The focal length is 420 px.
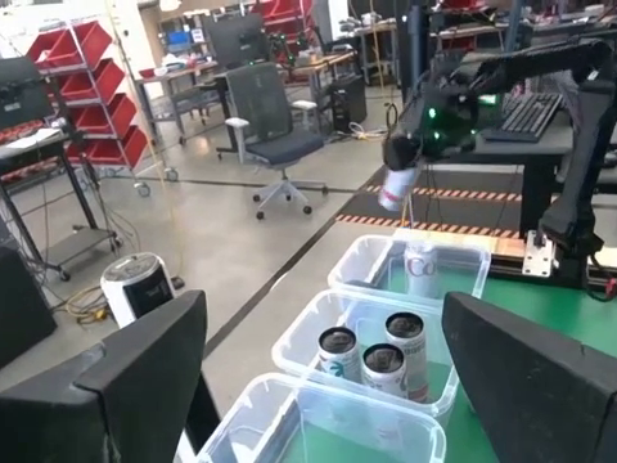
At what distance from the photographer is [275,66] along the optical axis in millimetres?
3458

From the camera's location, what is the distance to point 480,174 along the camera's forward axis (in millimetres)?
3483

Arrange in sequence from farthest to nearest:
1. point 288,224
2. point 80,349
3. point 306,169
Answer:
point 306,169 > point 288,224 > point 80,349

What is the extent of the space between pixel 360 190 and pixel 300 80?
2.501 m

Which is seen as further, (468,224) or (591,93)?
(468,224)

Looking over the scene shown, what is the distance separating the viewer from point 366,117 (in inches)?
213.30

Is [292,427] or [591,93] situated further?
[591,93]

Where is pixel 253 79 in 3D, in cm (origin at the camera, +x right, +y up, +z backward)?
(-44.8, 123.5, -337.0)

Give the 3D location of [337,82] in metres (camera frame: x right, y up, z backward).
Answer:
(0.345, 1.806, -5.105)

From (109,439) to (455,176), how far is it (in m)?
3.698

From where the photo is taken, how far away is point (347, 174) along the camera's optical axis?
396.6cm

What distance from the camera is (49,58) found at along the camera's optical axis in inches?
142.37

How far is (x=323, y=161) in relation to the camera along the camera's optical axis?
4424 mm

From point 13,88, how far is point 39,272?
4.267ft

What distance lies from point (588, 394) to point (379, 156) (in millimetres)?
4360

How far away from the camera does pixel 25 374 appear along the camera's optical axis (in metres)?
2.148

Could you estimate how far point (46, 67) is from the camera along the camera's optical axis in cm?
366.2
